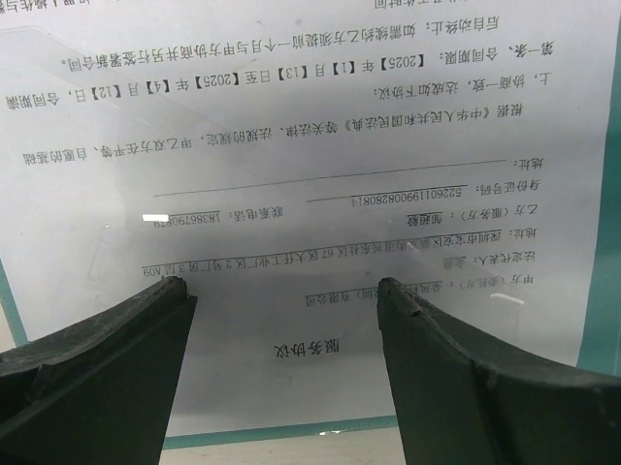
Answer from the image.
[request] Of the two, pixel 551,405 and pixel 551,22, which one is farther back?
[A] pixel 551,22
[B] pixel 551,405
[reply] A
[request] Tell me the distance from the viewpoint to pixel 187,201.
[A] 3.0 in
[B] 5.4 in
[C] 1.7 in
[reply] B
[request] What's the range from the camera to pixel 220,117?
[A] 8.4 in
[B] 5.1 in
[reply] B
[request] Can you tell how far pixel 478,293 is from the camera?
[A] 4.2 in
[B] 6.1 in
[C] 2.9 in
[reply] B
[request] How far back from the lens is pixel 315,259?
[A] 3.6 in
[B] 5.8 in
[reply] B
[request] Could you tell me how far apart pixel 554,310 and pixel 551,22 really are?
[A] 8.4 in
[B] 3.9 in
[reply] B
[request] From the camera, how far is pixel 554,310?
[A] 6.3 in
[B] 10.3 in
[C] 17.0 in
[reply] A
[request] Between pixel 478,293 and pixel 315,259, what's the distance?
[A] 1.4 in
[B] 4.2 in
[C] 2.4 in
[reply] C
